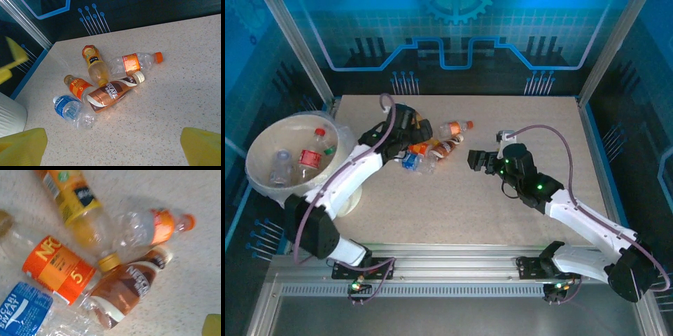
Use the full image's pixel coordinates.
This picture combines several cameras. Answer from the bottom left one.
For the fingertips to be even with the orange cap at column 191, row 221, the arm must advance 28.2 centimetres.
I need to move sideways to line up with the orange cap at column 191, row 221, and the move is 16.3 centimetres to the right.
